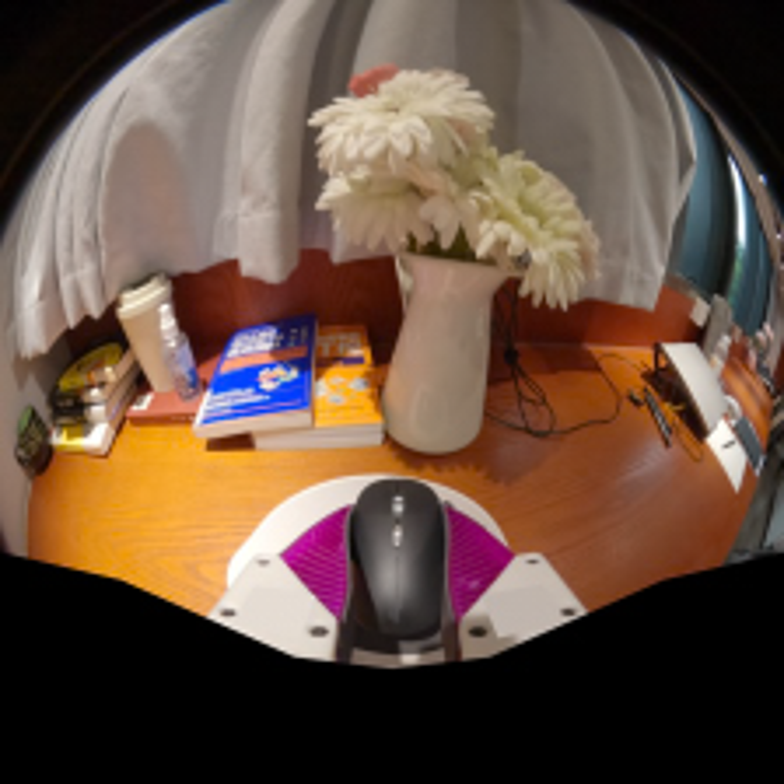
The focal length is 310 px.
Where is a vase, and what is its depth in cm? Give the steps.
Pixel: (435, 379)
Edges: (397, 350), (484, 363)
Size in the image = √((484 - 397)² + (363 - 350)²) = 88 px
Real size ≈ 9.0 cm
Depth = focal length · real size / size in the image = 310 · 9.0 / 88 = 31.7 cm
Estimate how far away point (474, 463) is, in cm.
34.0
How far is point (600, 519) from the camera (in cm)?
27.5
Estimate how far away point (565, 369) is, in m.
0.505
